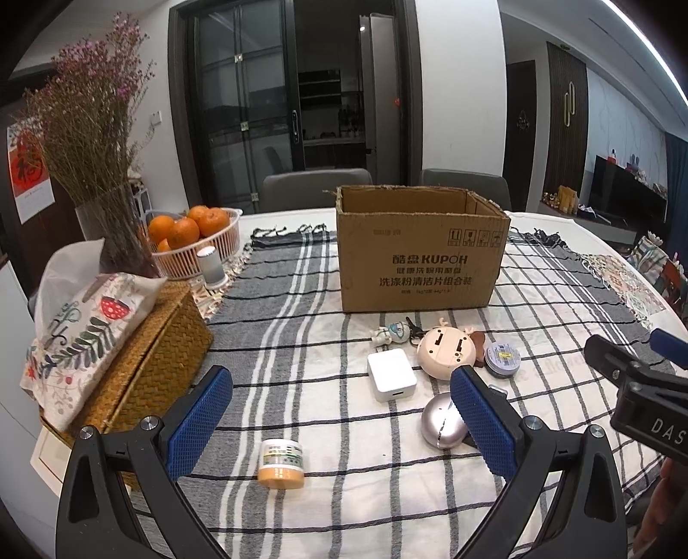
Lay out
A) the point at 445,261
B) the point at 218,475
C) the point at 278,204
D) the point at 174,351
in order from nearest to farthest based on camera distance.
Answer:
the point at 218,475 < the point at 174,351 < the point at 445,261 < the point at 278,204

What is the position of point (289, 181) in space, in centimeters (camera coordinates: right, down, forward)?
(-16.2, -34.9, 77.2)

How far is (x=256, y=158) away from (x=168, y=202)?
0.712m

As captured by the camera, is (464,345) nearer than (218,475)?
No

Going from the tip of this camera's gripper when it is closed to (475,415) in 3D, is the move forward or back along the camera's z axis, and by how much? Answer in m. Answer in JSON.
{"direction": "back", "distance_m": 0.049}

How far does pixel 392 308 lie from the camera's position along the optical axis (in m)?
0.370

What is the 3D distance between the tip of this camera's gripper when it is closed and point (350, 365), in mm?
185

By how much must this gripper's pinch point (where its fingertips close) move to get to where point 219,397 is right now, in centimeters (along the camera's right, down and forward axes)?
(-5.0, 0.9, -3.5)

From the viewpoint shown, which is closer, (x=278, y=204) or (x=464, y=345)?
(x=464, y=345)

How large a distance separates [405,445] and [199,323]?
0.948 feet

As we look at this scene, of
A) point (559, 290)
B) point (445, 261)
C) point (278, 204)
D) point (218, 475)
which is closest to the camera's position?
point (218, 475)

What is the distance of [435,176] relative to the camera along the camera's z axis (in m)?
0.789

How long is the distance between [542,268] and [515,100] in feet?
11.167

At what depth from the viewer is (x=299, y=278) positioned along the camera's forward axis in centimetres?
46.5

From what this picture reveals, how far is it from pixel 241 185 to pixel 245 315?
60.20 inches

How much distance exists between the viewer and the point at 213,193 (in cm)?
162.8

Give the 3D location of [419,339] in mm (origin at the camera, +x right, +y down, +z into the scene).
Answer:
(102, 62, 333)

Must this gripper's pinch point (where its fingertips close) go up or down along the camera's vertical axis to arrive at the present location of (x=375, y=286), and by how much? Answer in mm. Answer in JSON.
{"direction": "up", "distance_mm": 42}

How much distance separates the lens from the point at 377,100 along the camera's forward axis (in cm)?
136.9

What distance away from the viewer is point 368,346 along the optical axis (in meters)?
0.329

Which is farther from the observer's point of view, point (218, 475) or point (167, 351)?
point (167, 351)

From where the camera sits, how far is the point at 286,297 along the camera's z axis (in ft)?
1.385

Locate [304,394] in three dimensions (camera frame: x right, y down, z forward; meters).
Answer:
(-0.040, 0.113, 0.277)

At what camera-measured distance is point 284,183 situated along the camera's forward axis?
77.3cm

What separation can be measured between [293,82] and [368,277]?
151.6 cm

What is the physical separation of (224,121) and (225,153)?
23.2cm

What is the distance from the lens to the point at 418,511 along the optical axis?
6.39 inches
